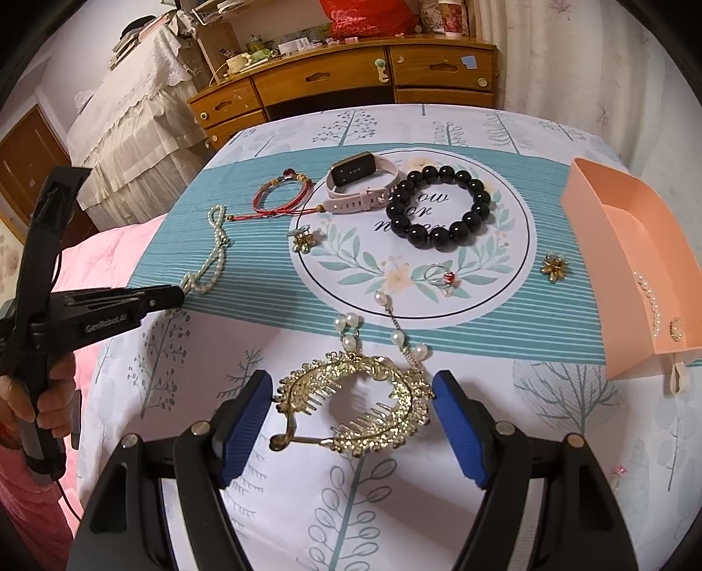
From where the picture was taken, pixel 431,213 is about 195 millimetres away.
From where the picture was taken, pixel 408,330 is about 154 millimetres away.
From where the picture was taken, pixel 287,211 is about 224 millimetres away.
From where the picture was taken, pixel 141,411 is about 161 millimetres away.
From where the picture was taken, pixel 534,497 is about 89 millimetres away.
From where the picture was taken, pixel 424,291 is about 164 millimetres away.
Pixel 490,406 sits 122 millimetres from the camera.
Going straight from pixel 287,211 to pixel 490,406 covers 215 millimetres.
